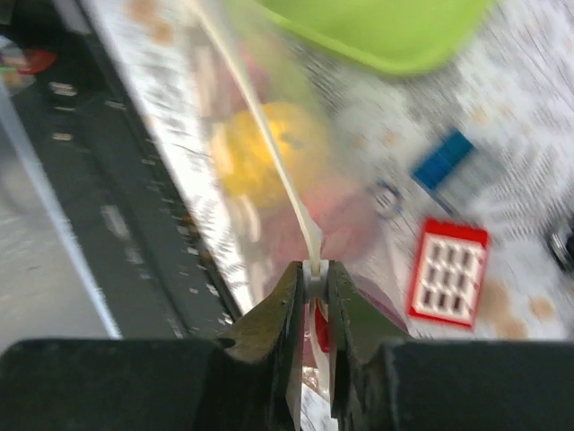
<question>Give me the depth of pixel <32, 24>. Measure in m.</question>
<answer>0.439 metres</answer>
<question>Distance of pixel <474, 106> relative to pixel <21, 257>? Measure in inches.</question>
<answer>20.9 inches</answer>
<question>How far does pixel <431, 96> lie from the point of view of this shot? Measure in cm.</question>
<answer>40.0 centimetres</answer>
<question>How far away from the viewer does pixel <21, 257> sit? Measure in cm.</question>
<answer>46.7 centimetres</answer>
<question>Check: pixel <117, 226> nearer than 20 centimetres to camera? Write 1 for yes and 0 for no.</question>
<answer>0</answer>
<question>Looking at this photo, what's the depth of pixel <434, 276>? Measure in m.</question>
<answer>0.362 metres</answer>
